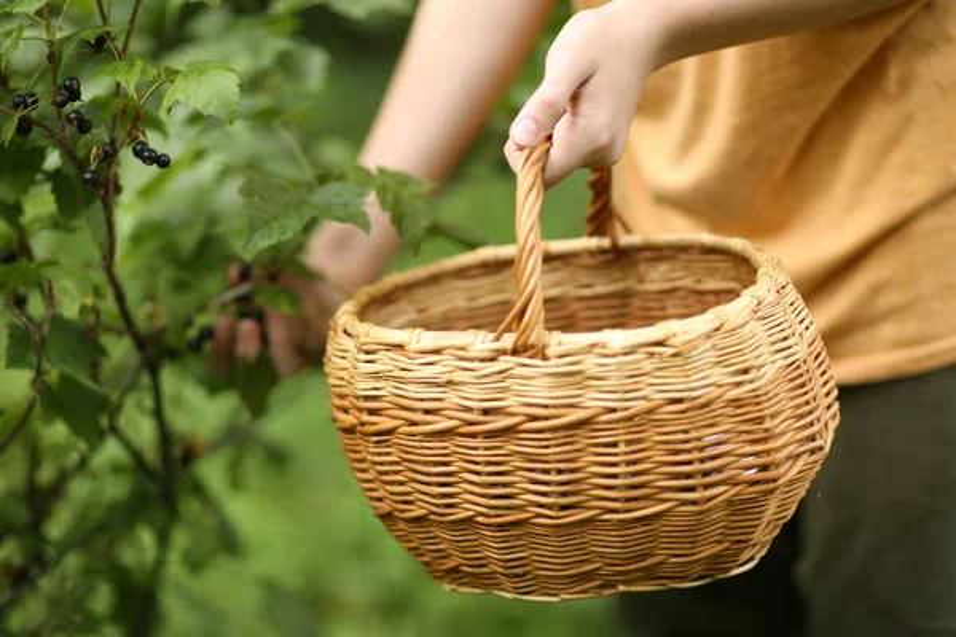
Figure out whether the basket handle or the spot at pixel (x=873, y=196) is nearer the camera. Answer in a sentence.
That's the basket handle.
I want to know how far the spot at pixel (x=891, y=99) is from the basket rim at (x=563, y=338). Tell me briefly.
roughly 35.9 centimetres
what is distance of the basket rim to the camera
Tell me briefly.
About 103.3 centimetres from the camera.
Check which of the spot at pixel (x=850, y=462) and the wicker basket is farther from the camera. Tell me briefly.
The spot at pixel (x=850, y=462), I'd say.
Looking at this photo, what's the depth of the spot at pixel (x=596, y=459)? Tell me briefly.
Roughly 103.7 centimetres.
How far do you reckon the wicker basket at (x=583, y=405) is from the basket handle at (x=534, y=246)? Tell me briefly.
About 10.5 centimetres apart.
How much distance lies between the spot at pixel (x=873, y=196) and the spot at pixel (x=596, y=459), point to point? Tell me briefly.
Estimated: 35.1 centimetres.
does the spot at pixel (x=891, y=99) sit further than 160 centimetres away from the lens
no
